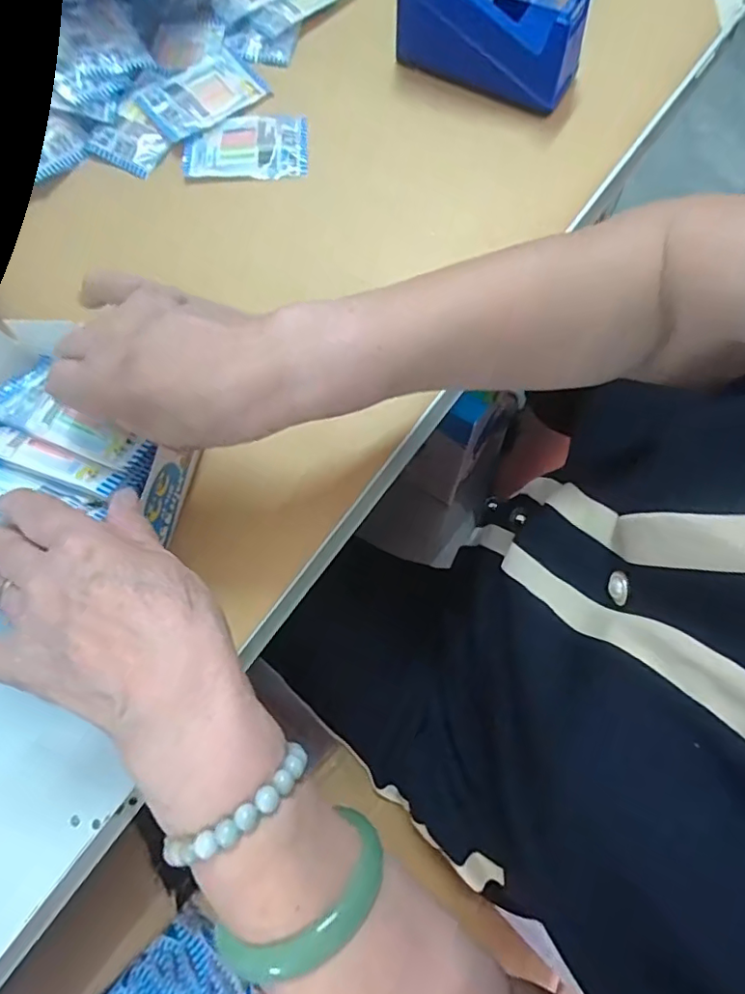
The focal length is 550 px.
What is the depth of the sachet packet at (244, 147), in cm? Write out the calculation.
Opposite edges: (183, 147), (308, 151)
Real size ≈ 10.6 cm
Size in the image = √((308 − 183)² + (151 − 147)²) = 125 px
Distance from the camera = focal length × real size ÷ size in the image = 550 × 10.6 ÷ 125 = 46.6 cm
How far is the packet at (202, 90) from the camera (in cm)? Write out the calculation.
Opposite edges: (149, 120), (252, 71)
Real size ≈ 9.9 cm
Size in the image = √((252 − 149)² + (120 − 71)²) = 114 px
Distance from the camera = focal length × real size ÷ size in the image = 550 × 9.9 ÷ 114 = 47.8 cm
